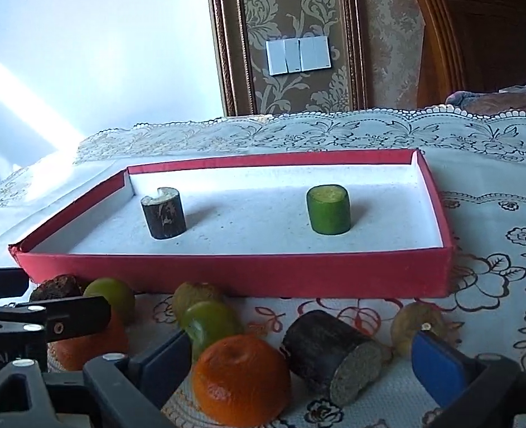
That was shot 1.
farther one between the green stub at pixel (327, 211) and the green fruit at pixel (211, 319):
The green stub.
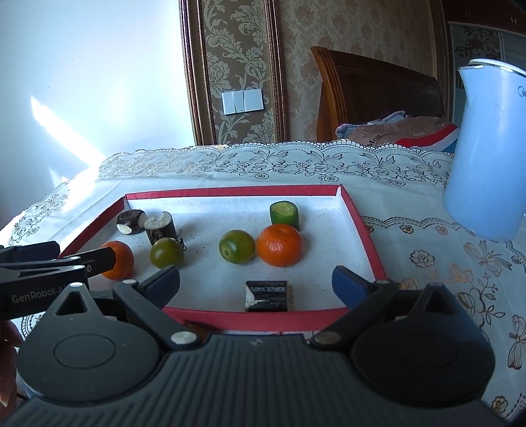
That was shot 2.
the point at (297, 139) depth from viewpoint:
1.167 metres.
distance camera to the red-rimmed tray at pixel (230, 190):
0.317 metres.
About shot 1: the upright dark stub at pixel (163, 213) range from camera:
0.337 metres.
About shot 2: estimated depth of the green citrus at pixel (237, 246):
0.222 metres.
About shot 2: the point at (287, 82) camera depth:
1.012 metres.
